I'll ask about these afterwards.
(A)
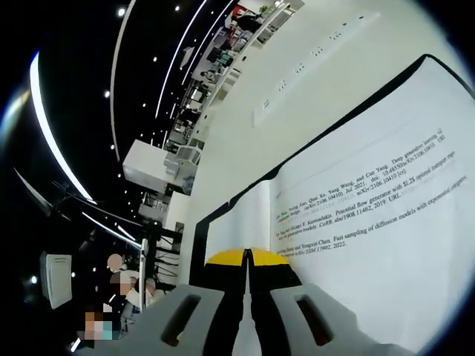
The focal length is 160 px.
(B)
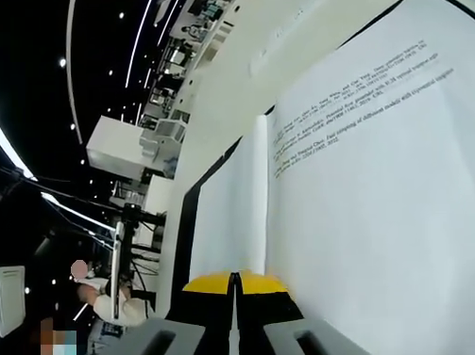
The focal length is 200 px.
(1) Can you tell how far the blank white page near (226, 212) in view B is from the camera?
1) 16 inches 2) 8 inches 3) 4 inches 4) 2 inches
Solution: 2)
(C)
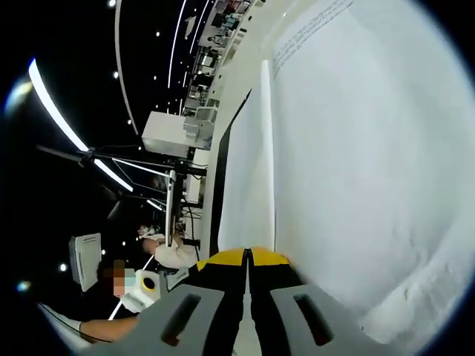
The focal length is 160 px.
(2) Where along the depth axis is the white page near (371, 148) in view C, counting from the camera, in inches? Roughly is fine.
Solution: 2 inches.
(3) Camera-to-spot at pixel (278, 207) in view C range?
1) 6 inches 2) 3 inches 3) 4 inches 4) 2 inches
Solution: 3)
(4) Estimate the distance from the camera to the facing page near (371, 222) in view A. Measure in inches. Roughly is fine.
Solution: 2 inches.
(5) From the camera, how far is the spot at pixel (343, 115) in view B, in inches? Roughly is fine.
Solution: 4 inches.
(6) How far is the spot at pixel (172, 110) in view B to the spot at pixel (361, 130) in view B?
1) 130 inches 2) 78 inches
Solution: 1)
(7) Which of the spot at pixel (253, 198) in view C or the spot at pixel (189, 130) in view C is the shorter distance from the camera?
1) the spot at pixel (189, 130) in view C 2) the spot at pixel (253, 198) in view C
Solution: 2)
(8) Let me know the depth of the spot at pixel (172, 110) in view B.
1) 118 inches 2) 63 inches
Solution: 1)
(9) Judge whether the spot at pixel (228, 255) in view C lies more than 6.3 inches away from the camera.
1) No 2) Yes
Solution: 1)
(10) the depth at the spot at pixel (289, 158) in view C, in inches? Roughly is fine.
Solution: 4 inches.
